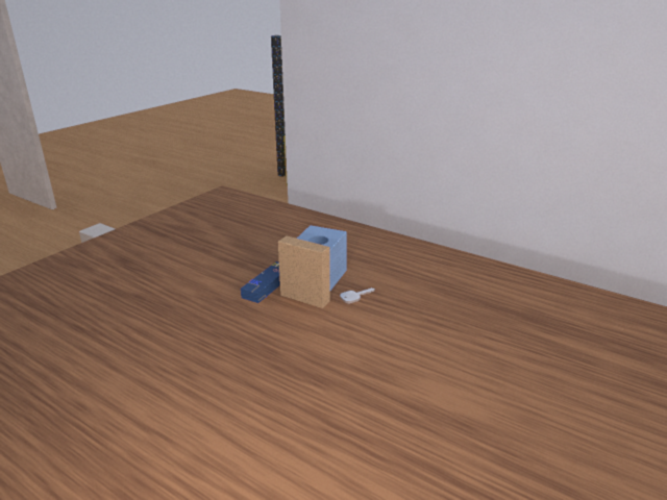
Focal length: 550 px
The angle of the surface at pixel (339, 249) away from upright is 1 degree.
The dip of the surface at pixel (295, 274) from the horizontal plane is 90 degrees.
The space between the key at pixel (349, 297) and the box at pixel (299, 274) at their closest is 0.018m.
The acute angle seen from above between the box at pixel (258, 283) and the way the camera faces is 28 degrees.
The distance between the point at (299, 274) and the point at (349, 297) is 0.082m.
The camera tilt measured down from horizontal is 27 degrees.
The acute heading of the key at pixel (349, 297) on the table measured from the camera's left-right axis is 30 degrees.
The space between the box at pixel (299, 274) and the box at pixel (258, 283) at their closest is 0.016m.
